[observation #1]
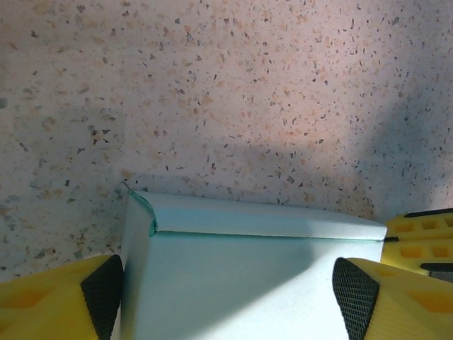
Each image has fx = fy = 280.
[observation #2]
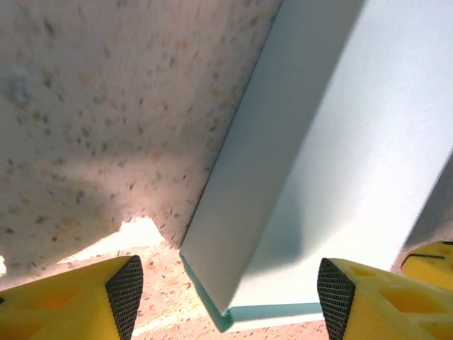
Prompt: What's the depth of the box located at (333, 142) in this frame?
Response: Approximately 8.9 centimetres.

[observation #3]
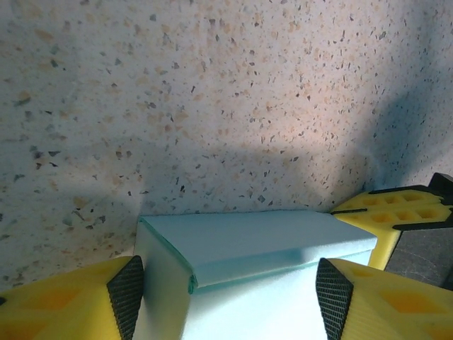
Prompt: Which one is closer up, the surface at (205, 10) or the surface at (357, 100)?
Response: It looks like the surface at (205, 10) is nearer.

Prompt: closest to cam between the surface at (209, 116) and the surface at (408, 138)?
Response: I'd say the surface at (209, 116).

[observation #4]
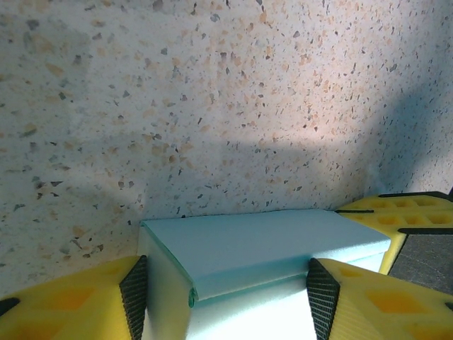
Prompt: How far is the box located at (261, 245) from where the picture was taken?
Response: Roughly 9.5 centimetres.

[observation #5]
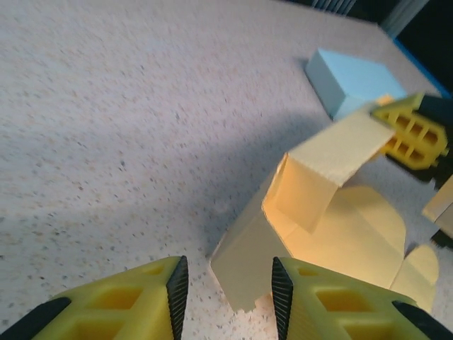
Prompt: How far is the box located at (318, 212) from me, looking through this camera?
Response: The depth is 17.9 centimetres.

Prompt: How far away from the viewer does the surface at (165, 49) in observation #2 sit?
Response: About 9.3 centimetres.

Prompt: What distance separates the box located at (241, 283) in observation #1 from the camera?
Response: Estimated at 8.9 centimetres.

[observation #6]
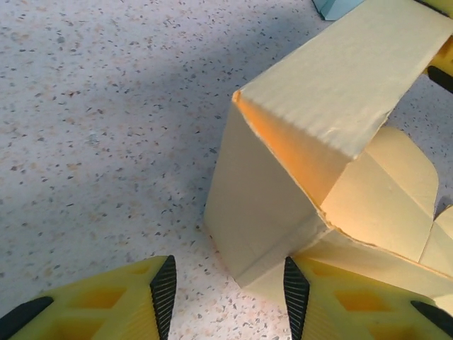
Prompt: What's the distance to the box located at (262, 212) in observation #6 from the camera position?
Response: The box located at (262, 212) in observation #6 sits about 9.9 centimetres away.

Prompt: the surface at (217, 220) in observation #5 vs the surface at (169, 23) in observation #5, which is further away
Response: The surface at (169, 23) in observation #5 is the farther one.

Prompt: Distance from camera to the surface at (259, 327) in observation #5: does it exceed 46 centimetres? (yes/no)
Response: no

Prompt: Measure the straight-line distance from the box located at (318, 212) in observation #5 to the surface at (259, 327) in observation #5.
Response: It comes to 10.4 centimetres.

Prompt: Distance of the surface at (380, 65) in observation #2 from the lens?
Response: It's about 8.8 centimetres away.

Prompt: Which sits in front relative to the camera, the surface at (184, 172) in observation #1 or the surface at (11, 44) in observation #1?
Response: The surface at (11, 44) in observation #1 is in front.

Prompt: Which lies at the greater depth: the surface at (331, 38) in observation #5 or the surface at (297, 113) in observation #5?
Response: Looks like the surface at (331, 38) in observation #5.

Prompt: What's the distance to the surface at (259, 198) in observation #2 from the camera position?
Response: I'd estimate 9.1 centimetres.

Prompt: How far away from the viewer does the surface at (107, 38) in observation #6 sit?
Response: Depth: 18.3 centimetres.

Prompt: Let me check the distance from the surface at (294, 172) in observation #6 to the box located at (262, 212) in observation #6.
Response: Somewhere around 2.4 centimetres.

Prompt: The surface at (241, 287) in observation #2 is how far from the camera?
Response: Roughly 9.1 centimetres from the viewpoint.

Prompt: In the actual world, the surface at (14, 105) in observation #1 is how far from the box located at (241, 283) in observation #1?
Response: Best guess: 9.3 centimetres.

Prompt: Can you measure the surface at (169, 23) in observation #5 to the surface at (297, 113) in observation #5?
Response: Around 22.8 centimetres, point to point.

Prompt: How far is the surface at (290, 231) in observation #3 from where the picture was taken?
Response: It's roughly 11.6 centimetres from the lens.

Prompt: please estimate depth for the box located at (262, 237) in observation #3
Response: Approximately 10.2 centimetres.

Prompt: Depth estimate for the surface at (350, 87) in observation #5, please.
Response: Approximately 39.5 centimetres.

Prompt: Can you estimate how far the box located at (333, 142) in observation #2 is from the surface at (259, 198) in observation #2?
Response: My estimate is 3.0 centimetres.

